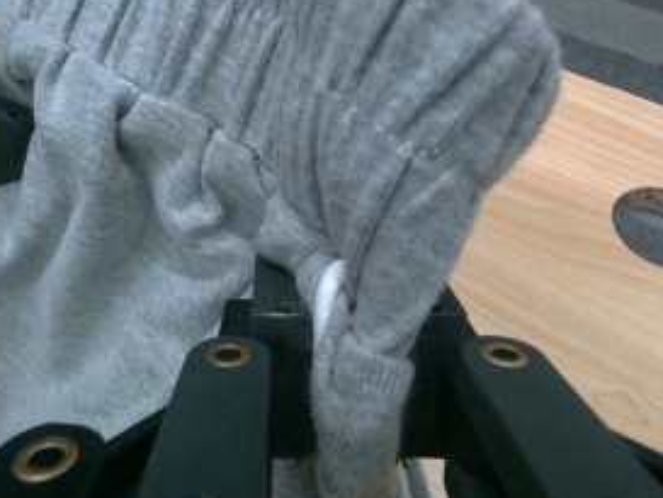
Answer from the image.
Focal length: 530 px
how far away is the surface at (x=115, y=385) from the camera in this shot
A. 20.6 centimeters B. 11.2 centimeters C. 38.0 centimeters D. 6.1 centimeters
B
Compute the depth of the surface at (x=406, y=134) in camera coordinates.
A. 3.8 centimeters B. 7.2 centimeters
B
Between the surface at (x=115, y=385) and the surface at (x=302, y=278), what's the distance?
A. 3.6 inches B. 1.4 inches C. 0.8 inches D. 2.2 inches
D
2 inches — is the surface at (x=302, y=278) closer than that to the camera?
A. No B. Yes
A
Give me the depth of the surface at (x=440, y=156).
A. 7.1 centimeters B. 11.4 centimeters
A
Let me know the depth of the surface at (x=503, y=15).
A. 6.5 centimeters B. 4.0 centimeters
A
